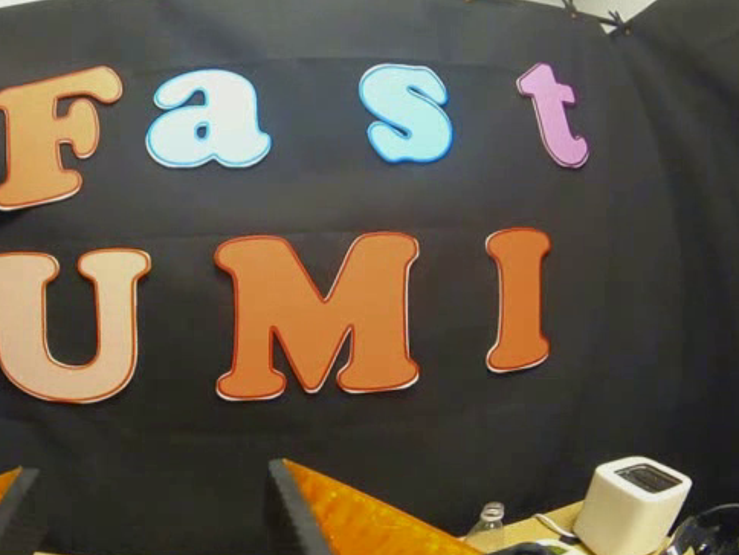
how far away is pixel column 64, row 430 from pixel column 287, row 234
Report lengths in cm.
53 cm.
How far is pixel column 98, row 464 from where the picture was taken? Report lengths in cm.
67 cm.
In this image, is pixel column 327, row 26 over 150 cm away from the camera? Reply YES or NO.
NO.
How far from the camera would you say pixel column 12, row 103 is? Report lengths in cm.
68 cm.
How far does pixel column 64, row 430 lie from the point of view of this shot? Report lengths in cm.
66 cm.
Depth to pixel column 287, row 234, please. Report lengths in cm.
78 cm.
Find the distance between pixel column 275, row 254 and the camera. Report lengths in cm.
77 cm.
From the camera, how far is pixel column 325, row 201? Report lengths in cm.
81 cm.
